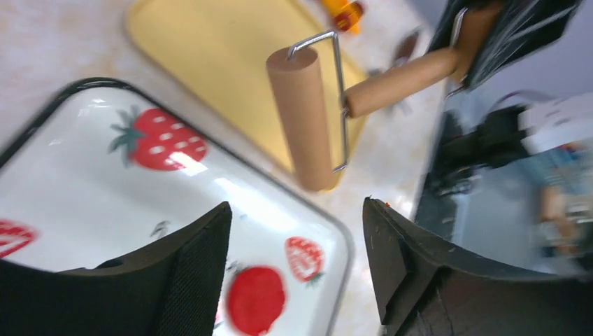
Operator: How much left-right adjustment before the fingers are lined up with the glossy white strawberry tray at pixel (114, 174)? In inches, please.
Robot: 6.6 inches to the left.
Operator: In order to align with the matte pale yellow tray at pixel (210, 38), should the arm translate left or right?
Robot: Left.
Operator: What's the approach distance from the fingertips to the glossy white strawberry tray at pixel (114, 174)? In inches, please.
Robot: 3.5 inches.
